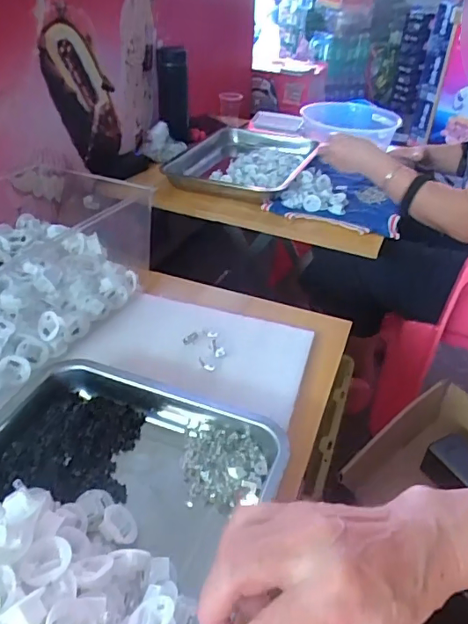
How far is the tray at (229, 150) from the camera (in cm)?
106.5
